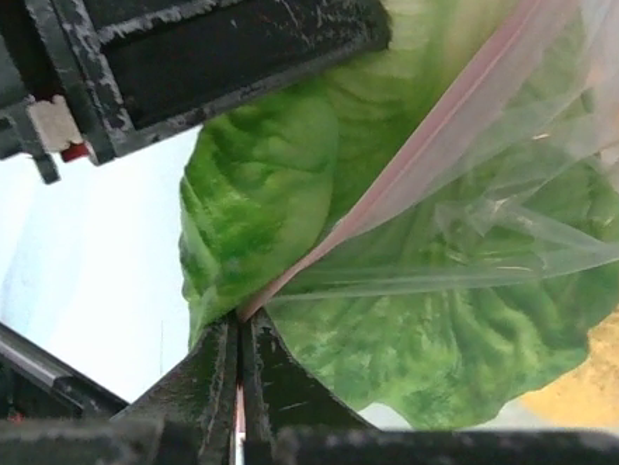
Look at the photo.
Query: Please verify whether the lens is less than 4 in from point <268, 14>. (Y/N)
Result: N.
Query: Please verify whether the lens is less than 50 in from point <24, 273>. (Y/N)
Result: Y.
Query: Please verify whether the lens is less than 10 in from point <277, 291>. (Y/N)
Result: Y.
